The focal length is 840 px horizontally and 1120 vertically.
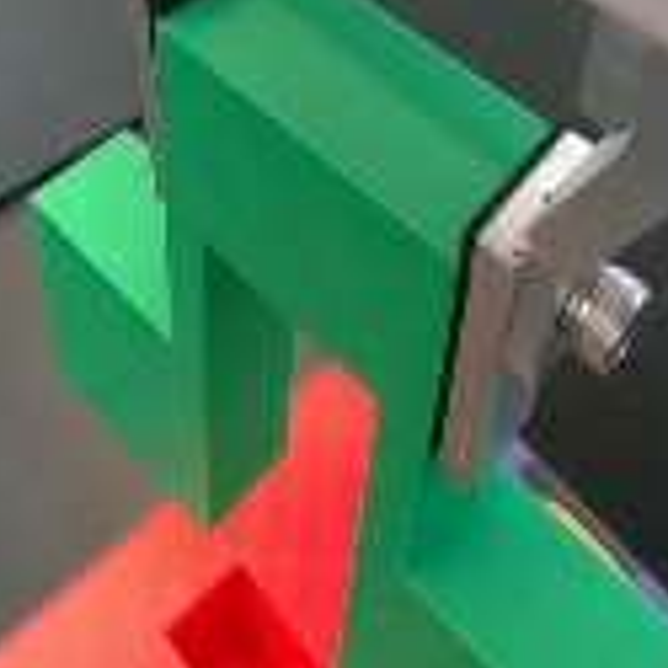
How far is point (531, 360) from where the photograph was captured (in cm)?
11.2

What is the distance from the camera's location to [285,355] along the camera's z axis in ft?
0.639

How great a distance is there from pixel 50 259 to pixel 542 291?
13.3 centimetres

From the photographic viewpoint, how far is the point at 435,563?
151mm

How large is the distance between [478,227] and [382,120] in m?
0.021

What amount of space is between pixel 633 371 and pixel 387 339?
26.3 centimetres

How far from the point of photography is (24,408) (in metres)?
0.389

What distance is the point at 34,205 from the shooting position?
0.195m

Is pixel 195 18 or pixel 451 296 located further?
pixel 195 18

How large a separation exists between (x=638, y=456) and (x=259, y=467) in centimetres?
22.2

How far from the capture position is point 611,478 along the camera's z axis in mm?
380

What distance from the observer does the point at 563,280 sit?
0.347 feet

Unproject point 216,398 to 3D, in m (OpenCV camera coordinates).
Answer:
(-0.025, 0.010, 0.178)

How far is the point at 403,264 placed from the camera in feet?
0.387

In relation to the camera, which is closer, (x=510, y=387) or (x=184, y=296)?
(x=510, y=387)

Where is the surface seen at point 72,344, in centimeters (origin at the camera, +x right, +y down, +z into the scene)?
(-6.7, 0.2, 21.0)

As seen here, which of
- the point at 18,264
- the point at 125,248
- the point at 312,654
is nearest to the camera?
the point at 125,248

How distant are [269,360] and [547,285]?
93mm

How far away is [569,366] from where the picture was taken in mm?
382

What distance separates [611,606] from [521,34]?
249 mm

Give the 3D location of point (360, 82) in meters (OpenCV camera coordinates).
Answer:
(0.004, -0.029, 0.132)

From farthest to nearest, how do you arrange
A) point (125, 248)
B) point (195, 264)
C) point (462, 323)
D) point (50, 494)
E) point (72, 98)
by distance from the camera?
point (72, 98) > point (50, 494) > point (125, 248) > point (195, 264) > point (462, 323)

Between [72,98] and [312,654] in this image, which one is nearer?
[312,654]
